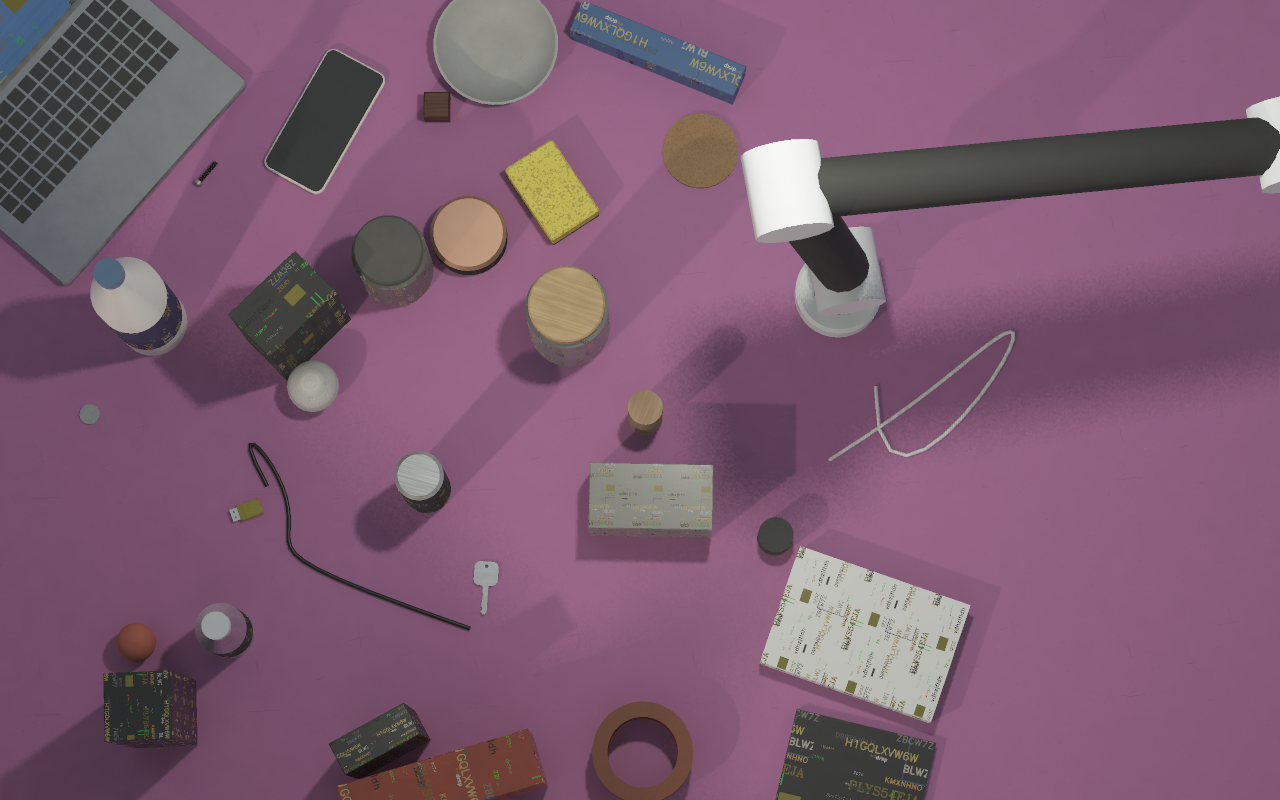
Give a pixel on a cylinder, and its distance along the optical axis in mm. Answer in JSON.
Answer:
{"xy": [645, 412], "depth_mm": 3449}

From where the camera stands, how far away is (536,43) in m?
3.587

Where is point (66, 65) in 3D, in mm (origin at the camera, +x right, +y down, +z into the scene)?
(-644, -376, 3579)

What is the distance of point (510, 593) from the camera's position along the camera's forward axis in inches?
137.99

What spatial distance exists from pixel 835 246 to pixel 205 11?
0.877m

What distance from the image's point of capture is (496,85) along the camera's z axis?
358.2 cm

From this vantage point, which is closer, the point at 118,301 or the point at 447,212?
the point at 118,301

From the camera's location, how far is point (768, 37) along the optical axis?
359.5 cm

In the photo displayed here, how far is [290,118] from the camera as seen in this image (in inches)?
140.73

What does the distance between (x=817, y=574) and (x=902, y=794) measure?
256 mm

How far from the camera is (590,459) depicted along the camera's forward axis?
352.6cm

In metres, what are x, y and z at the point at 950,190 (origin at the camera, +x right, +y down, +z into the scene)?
(0.287, -0.194, 2.946)

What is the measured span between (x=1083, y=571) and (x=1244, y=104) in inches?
22.06

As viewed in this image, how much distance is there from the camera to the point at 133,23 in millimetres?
3586

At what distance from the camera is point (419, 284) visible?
3.485 m

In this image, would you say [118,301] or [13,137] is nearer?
[118,301]

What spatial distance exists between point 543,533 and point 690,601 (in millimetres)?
179
